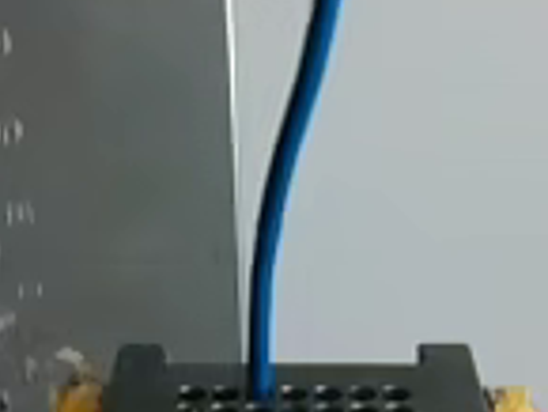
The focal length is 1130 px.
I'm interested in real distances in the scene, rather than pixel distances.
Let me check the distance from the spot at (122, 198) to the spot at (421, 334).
833 mm
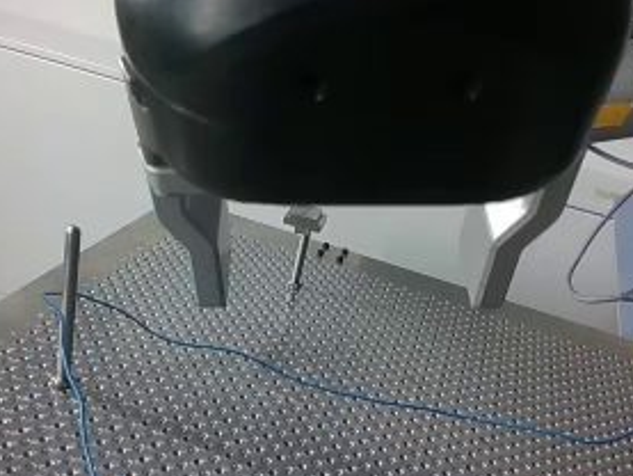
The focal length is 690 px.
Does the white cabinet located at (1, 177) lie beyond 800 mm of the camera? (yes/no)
Yes
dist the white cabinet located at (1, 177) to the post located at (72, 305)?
1290 mm
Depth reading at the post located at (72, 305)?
594 mm
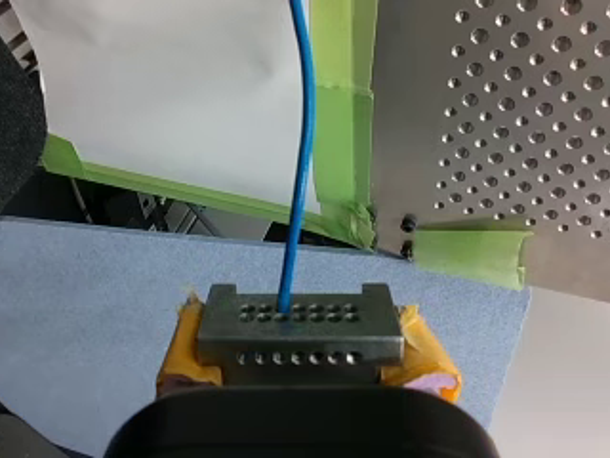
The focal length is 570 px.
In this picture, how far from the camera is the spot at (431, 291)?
483 mm
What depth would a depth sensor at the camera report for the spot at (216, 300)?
128 mm
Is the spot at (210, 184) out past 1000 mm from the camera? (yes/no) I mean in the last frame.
No
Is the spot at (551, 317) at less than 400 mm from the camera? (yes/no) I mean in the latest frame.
No
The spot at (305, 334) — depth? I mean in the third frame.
115 mm
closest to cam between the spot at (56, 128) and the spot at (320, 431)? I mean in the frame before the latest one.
The spot at (320, 431)
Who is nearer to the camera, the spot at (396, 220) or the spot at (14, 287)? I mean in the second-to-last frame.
The spot at (396, 220)
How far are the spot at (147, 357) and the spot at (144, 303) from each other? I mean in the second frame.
104 mm
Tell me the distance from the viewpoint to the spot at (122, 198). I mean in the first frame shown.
260 mm
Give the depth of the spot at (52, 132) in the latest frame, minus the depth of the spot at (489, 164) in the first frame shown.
-489 mm
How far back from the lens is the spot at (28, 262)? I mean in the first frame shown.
261 mm
